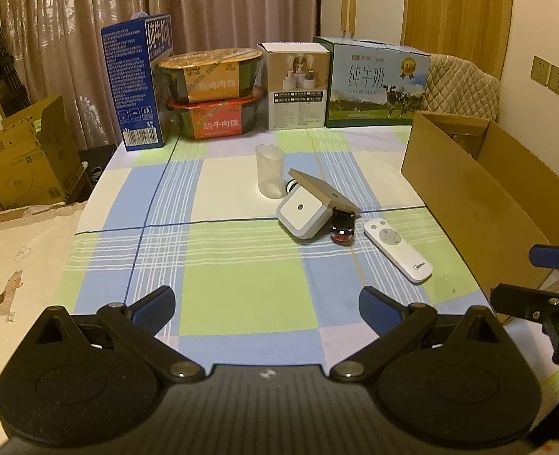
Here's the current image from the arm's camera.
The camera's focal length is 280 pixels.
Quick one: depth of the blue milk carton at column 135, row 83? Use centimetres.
Estimated at 43.5 cm.
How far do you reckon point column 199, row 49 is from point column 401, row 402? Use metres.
Just about 1.600 m.
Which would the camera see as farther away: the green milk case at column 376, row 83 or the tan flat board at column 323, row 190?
My answer is the green milk case.
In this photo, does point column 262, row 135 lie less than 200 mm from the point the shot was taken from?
Nope
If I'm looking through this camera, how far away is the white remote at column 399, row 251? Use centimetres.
Around 34.5 cm.
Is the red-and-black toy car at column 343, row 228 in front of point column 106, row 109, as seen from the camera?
Yep
